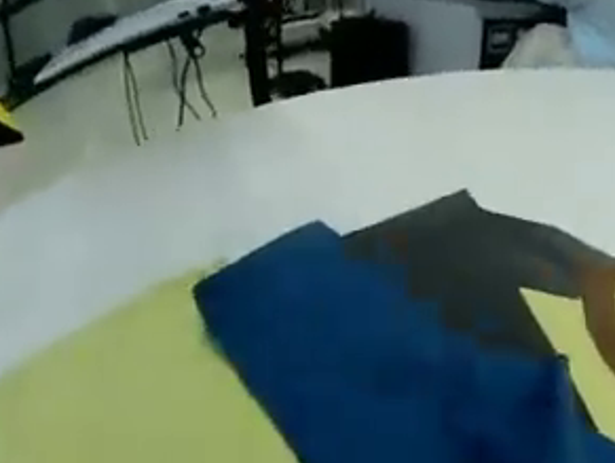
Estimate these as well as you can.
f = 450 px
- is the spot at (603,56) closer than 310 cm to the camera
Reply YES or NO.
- YES.
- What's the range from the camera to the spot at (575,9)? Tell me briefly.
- About 151.9 cm from the camera.
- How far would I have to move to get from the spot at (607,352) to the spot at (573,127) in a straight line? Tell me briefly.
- Around 31.5 cm, point to point.
